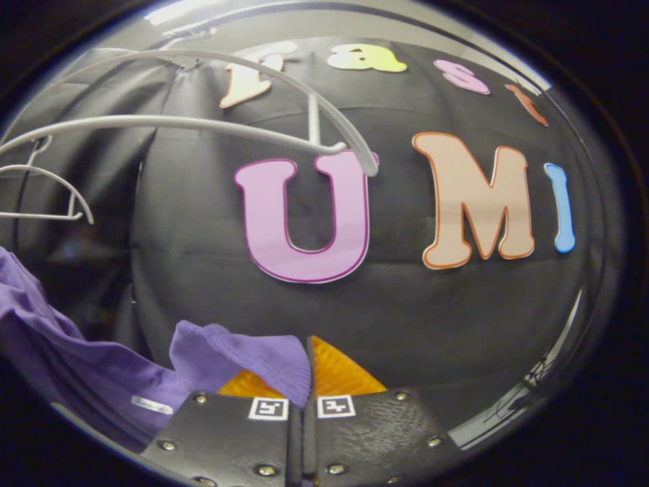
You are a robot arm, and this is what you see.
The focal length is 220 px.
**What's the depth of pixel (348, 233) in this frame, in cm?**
approx. 40.1 centimetres

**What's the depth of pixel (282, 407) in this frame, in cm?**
approx. 5.9 centimetres

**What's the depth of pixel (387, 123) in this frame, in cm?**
approx. 38.3 centimetres

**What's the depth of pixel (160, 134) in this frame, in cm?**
approx. 42.7 centimetres

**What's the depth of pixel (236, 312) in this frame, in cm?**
approx. 43.1 centimetres

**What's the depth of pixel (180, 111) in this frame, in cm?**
approx. 47.2 centimetres

